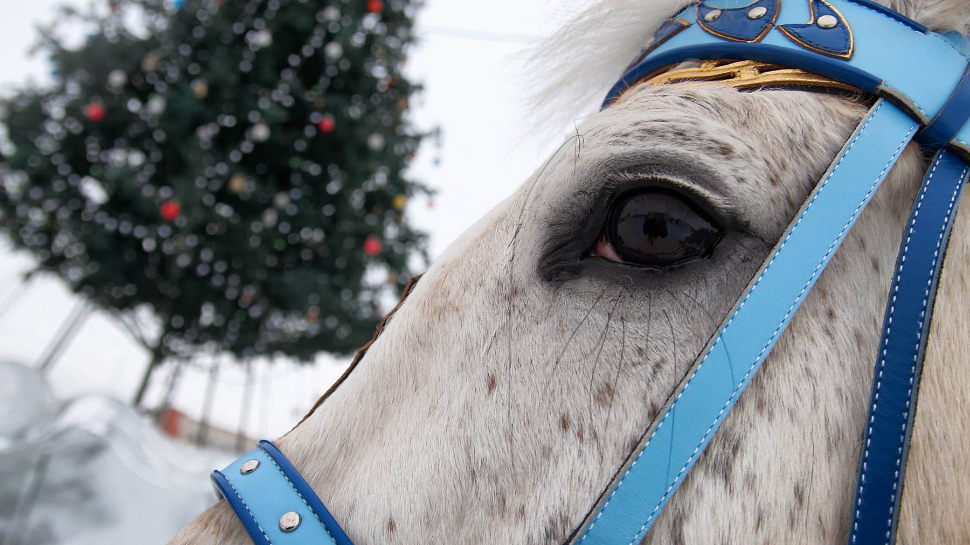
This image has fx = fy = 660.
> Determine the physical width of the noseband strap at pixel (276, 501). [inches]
1.2 inches wide.
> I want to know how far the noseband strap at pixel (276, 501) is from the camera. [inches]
Estimated at 9.5 inches.
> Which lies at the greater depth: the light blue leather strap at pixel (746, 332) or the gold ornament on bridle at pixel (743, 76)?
The more distant is the gold ornament on bridle.
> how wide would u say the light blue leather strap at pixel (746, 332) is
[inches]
I'd say 0.7 inches.
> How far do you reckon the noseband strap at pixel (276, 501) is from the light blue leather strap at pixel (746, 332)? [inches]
6.9 inches or so.
